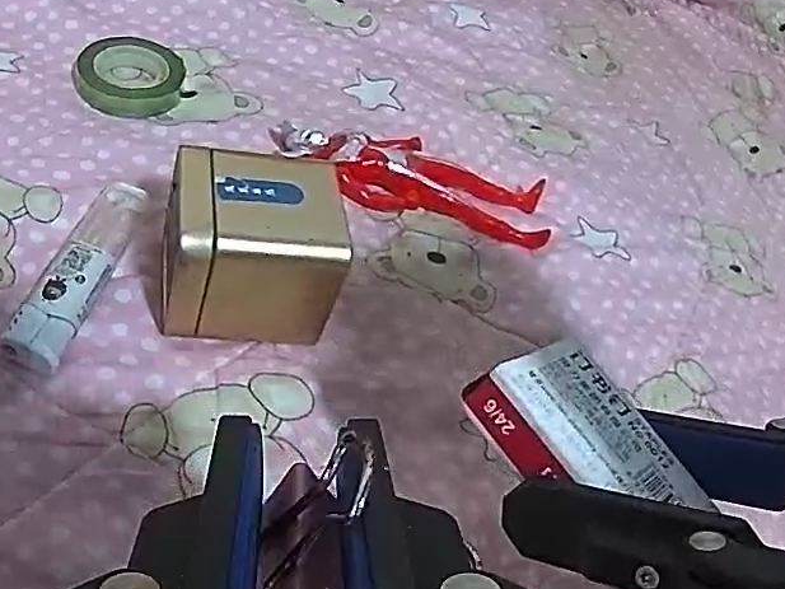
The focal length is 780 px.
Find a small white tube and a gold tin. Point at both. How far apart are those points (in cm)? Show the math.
Small white tube: at (51, 314), depth ≈ 23.1 cm
Gold tin: at (256, 244), depth ≈ 22.3 cm
Gap across the image ≈ 6.7 cm
Depth gap = 23.1 - 22.3 = 0.8 cm
Total distance = √(gap across the image² + depth gap²) = √(6.7² + 0.8²) = 6.7 cm
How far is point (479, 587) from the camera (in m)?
0.080
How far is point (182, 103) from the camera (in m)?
0.338
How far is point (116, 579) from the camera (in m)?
0.081
